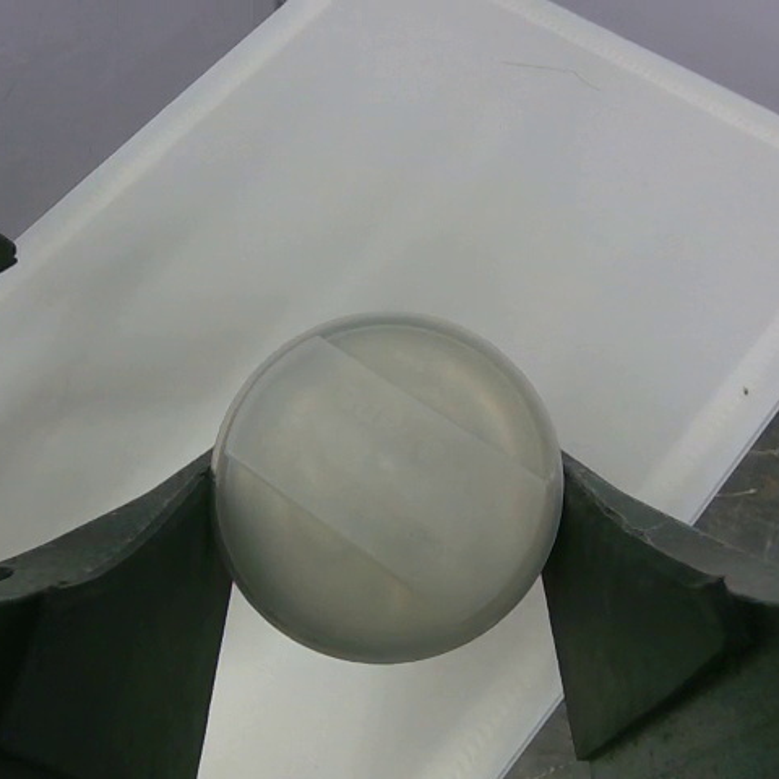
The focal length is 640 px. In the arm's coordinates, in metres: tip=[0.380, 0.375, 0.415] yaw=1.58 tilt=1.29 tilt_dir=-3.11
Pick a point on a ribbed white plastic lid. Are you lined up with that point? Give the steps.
Ribbed white plastic lid: at (388, 471)
Spot straight below the gripper: (386, 463)
Gap right in the image ~ 0.004 m
Gap up in the image ~ -0.011 m
Image right, in the arm's axes = (cos(yaw), sin(yaw)) = (cos(1.58), sin(1.58)) = (-0.009, 1.000)
Image up, in the arm's axes = (-sin(yaw), cos(yaw)) = (-1.000, -0.009)
Move = gap right * image right + gap up * image up = 0.004 * (-0.009, 1.000) + (-0.011) * (-1.000, -0.009) = (0.011, 0.004) m
Goal = tip + move = (0.380, 0.375) + (0.011, 0.004) = (0.391, 0.379) m
Distance to move = sqrt(0.011**2 + 0.004**2) = 0.012 m
Lined up (within 0.02 m)? 0.012 < 0.02, so yes
